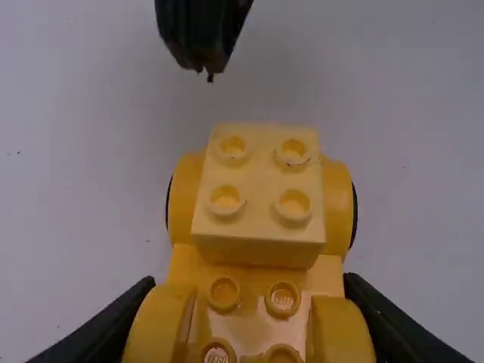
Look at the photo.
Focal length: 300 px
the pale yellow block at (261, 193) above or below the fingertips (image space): above
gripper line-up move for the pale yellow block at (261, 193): right: 0.1in, then up: 1.5in
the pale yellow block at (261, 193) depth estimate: 3.0in
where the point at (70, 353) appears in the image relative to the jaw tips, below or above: below
